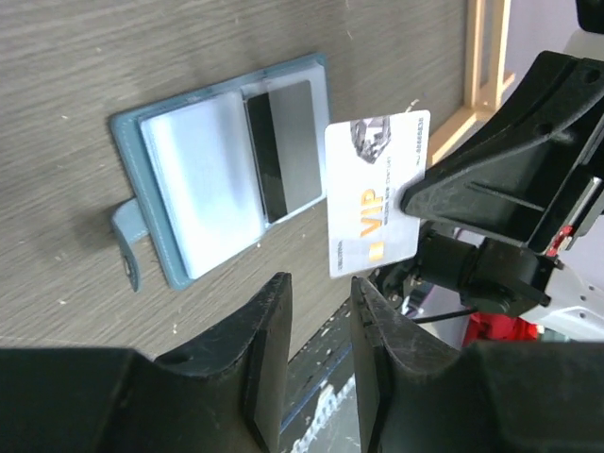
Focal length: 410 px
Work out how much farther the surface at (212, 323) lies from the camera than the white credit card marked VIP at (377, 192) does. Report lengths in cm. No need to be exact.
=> 8
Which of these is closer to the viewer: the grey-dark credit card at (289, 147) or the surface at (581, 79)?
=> surface at (581, 79)
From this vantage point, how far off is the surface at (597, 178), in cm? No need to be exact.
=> 20
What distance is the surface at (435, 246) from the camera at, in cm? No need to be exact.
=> 48
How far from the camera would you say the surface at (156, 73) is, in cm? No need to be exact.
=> 20
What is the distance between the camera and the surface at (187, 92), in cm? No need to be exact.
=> 22
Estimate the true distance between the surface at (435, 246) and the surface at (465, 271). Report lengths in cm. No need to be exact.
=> 5
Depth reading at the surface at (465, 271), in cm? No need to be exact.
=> 45
